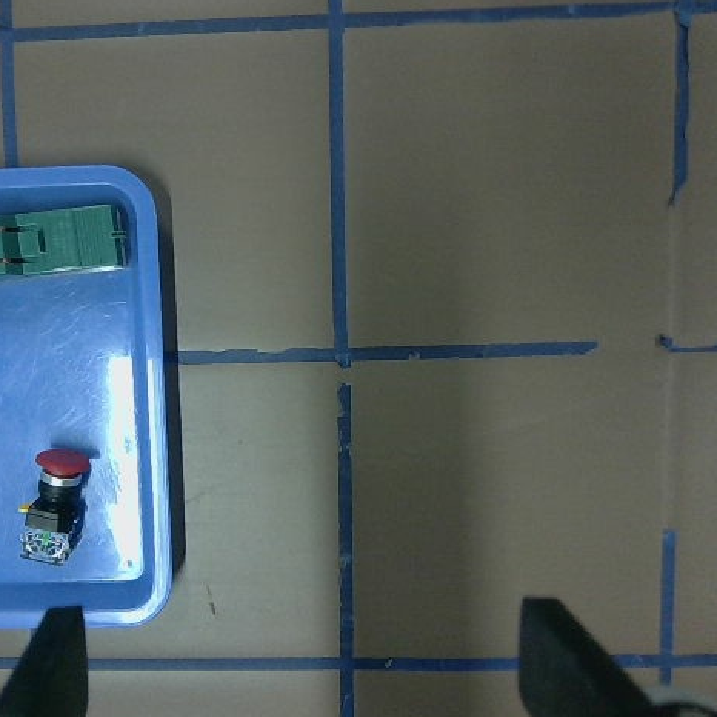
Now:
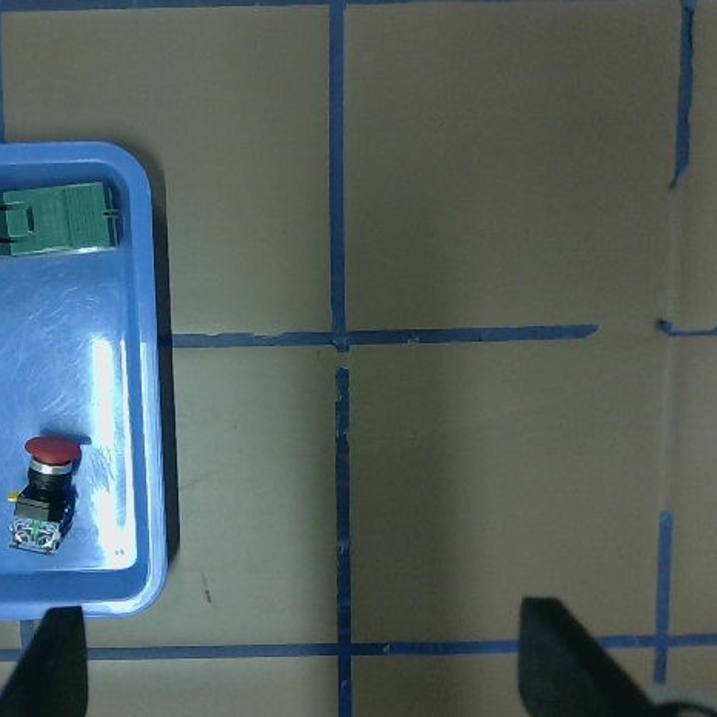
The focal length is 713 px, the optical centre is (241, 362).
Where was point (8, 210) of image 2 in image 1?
[20, 231]
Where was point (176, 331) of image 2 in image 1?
[182, 348]
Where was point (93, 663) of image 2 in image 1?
[99, 672]
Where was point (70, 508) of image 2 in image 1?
[79, 519]
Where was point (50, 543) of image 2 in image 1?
[59, 554]
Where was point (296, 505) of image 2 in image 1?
[299, 518]
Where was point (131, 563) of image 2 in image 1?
[138, 575]
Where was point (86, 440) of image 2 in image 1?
[96, 454]
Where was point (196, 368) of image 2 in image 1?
[201, 383]
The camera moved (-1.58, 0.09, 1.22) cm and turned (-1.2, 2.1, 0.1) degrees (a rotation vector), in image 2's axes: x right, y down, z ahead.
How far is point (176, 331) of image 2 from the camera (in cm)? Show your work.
In image 1: (182, 348)
Lens distortion: small
Corrected for the turn = (182, 348) rotated by (1.2, -2.1, -0.1) degrees = (156, 333)
Disparity in x = 156 − 176 = -20 px
Pixels from centre = 156 − 241 = -85 px
Depth = (focal length × move right − pixels from centre × move ahead) / disparity = (713 × (-1.58) − (-85) × 1.22) / (-20) = (-1126.54 − (-103.7)) / (-20) = -1022.84 / (-20) = 51.1 cm
